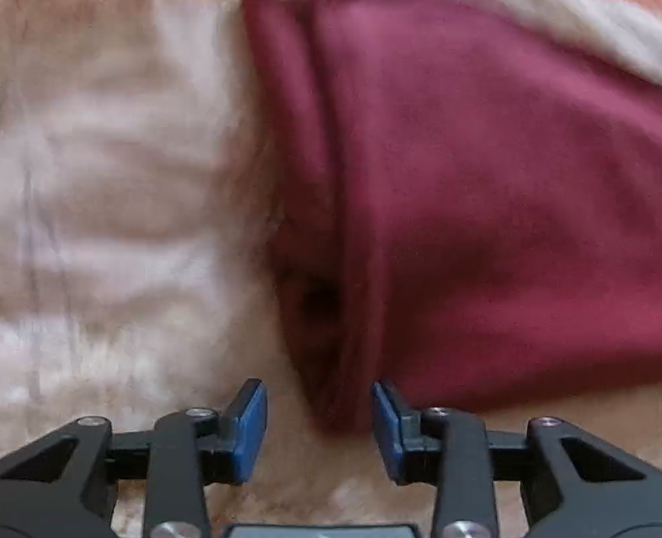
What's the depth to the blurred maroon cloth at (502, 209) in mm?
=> 218 millimeters
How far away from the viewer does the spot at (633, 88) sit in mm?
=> 347 millimeters
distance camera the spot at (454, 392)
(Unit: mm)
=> 183 millimeters
